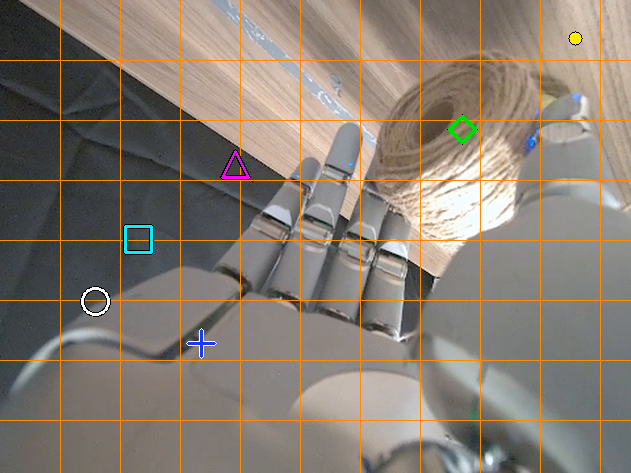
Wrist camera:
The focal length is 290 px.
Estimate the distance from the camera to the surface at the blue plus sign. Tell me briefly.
About 6.3 cm from the camera.
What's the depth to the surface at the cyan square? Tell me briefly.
Roughly 48.0 cm.
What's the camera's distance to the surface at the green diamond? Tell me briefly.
I'd say 9.6 cm.
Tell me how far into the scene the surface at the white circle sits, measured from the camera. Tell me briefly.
That's 45.4 cm.
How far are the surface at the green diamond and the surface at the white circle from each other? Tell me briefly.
That's roughly 52.2 cm.
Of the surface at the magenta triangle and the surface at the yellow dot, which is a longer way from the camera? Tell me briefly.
I think the surface at the magenta triangle.
